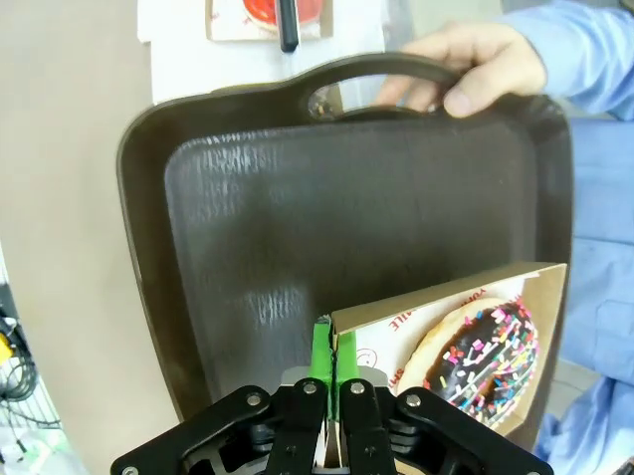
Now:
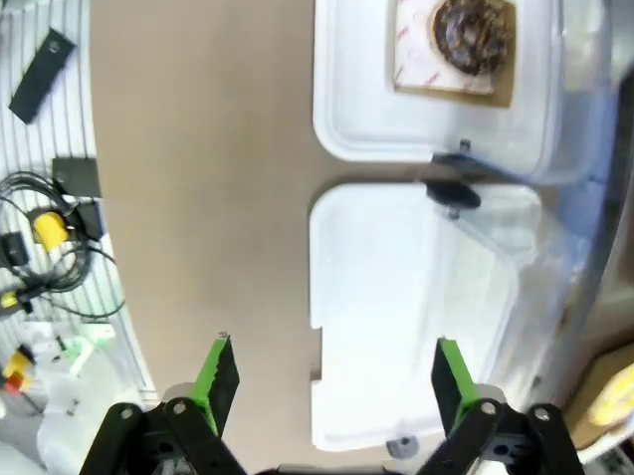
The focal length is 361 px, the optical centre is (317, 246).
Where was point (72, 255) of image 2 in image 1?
[20, 369]
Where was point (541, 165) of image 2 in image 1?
hidden
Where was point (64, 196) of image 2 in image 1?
[5, 319]
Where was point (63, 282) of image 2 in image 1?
[16, 392]
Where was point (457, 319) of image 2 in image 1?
hidden
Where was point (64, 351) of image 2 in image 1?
[25, 452]
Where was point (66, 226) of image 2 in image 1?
[9, 345]
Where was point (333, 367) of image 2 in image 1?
hidden
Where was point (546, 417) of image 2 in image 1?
on the gripper
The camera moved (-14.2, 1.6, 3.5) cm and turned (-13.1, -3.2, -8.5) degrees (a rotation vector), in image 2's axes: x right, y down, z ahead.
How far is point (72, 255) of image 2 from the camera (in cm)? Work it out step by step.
Same point in image 1: (20, 369)
Lens distortion: too large to triangulate
Estimated depth ≈ 52.1 cm
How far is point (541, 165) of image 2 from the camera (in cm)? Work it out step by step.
Same point in image 1: hidden, so can't triangulate
Estimated depth ≈ 39.2 cm
